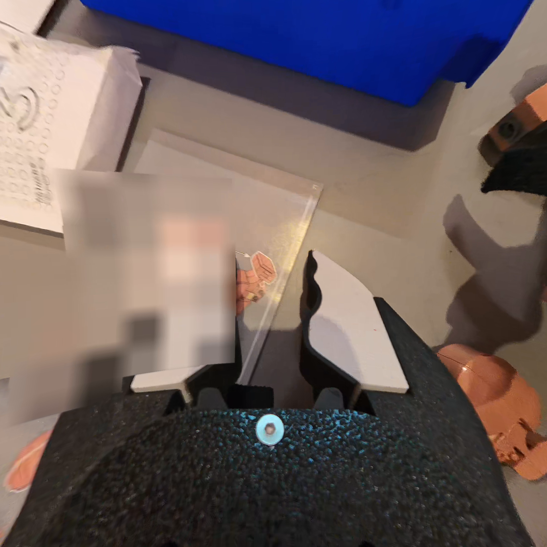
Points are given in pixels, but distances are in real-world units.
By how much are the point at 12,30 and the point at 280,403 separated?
0.310m

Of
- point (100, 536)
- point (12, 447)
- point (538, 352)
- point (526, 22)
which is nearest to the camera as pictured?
point (100, 536)

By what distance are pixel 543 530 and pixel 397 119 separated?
25.5cm

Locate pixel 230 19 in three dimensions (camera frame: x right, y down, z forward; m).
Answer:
(-0.027, -0.162, 0.146)

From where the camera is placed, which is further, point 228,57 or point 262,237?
point 228,57

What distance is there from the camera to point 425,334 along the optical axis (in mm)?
140

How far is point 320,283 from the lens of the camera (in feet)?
0.325

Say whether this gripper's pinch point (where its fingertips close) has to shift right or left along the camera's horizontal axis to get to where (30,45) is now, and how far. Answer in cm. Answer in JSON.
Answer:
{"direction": "left", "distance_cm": 15.9}

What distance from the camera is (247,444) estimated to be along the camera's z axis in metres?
0.047

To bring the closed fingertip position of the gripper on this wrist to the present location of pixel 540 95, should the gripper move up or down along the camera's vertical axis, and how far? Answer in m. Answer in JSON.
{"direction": "up", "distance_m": 0.081}

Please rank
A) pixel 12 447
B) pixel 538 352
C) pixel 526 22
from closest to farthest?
pixel 12 447 → pixel 538 352 → pixel 526 22

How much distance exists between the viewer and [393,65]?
135mm

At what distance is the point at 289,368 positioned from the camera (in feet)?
0.462

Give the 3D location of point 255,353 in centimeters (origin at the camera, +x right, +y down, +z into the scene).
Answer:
(-1.1, 4.9, 14.0)

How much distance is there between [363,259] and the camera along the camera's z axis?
147 millimetres

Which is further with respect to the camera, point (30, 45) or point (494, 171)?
point (30, 45)

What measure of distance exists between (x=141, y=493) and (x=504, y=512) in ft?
0.214

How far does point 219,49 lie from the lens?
6.75 inches

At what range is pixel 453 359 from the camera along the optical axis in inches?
4.62

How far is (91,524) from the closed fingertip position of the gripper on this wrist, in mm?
121

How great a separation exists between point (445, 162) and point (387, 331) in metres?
0.142

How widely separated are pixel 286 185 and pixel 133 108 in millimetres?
122

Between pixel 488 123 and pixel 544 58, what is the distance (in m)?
0.063

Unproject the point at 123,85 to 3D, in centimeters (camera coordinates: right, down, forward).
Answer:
(-9.8, -12.2, 14.9)

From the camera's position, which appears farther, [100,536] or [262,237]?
[262,237]

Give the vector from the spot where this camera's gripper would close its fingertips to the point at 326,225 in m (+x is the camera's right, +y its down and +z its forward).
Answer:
(0.036, -0.021, 0.008)

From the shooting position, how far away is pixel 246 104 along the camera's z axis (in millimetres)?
165
